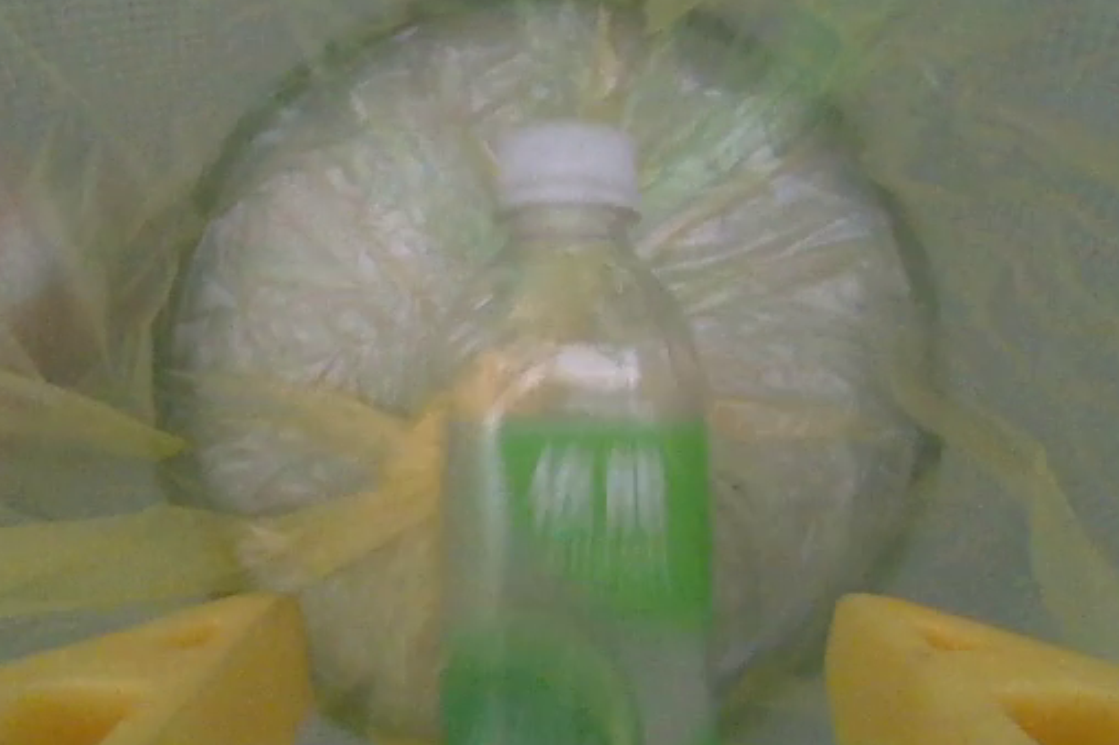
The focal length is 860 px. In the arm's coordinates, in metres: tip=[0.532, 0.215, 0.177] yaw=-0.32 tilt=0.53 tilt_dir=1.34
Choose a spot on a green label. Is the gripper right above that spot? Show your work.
Green label: at (588, 537)
Spot straight below the gripper: (577, 556)
Offset right in the picture ≈ 0.002 m
Offset up in the picture ≈ 0.003 m
Picture right, in the arm's axes = (cos(yaw), sin(yaw)) = (cos(-0.32), sin(-0.32)) = (0.949, -0.315)
Picture up, in the arm's axes = (-sin(yaw), cos(yaw)) = (0.315, 0.949)
Move = offset right * picture right + offset up * picture up = 0.002 * (0.949, -0.315) + 0.003 * (0.315, 0.949) = (0.003, 0.002) m
Target = tip + move = (0.532, 0.215) + (0.003, 0.002) = (0.535, 0.217) m
Distance to move = sqrt(0.003^2 + 0.002^2) = 0.004 m
Lined up (within 0.02 m)? 0.004 < 0.02, so yes
